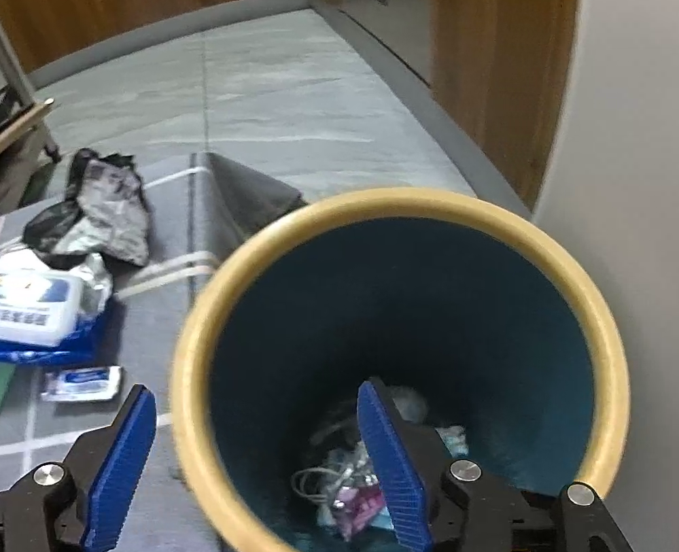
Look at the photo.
In the comparison between the spot at pixel column 443, row 107 and the spot at pixel column 548, row 289, the closer to the camera is the spot at pixel column 548, row 289.
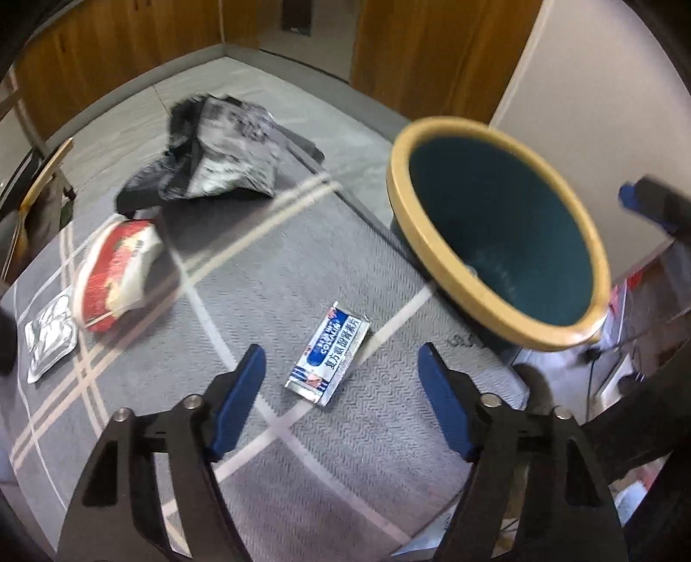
In the comparison between the spot at pixel column 276, row 304 and the spot at pixel column 436, row 171, the closer to the camera is the spot at pixel column 276, row 304.
